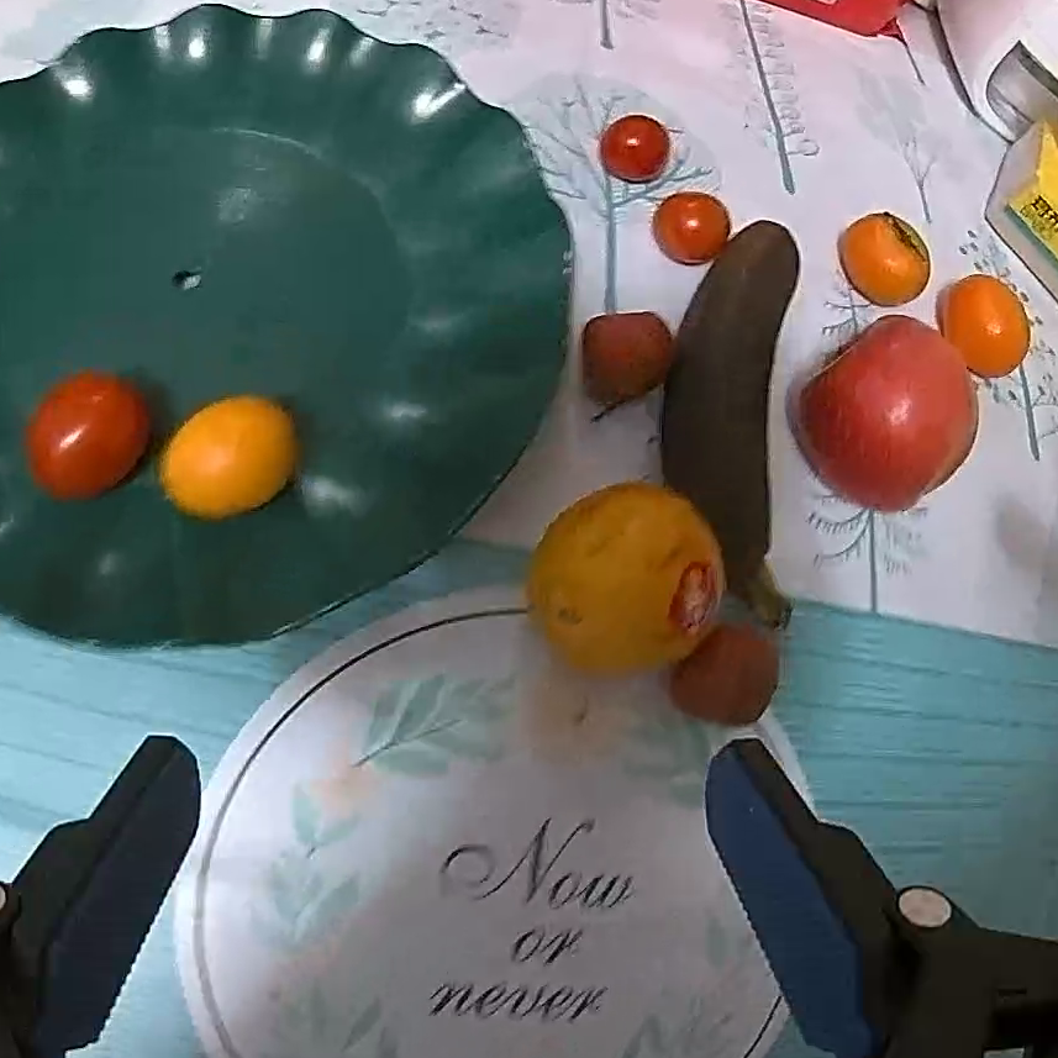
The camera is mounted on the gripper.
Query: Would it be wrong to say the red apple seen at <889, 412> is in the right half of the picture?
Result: No
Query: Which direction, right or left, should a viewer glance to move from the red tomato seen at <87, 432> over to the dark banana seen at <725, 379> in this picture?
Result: Right
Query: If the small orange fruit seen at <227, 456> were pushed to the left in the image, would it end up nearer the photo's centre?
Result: No
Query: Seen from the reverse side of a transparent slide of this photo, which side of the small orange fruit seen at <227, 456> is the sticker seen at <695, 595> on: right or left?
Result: Left
